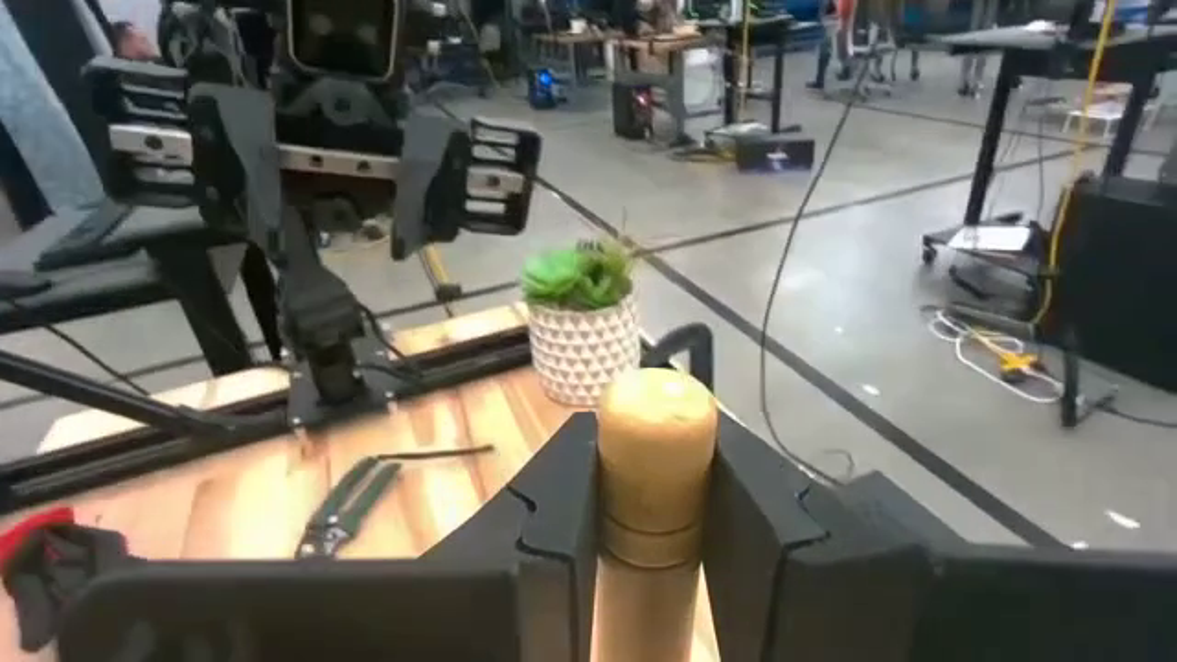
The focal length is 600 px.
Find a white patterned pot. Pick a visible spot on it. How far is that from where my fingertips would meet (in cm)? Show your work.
Where the fingertips would meet: pixel (641, 436), depth ≈ 10.9 cm
White patterned pot: pixel (585, 341), depth ≈ 65.4 cm
Forward = object depth - fingertip depth = 65.4 - 10.9 = 54.5 cm
Right of the fingertips ≈ -0.8 cm
Down from the fingertips ≈ -1.2 cm
Straight-line distance = sqrt(forward^2 + right^2 + down^2) = sqrt(54.5^2 + (-0.8)^2 + (-1.2)^2) = 54.5 cm
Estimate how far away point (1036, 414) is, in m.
1.87
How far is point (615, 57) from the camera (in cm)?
562.9
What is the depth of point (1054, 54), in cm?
209.7
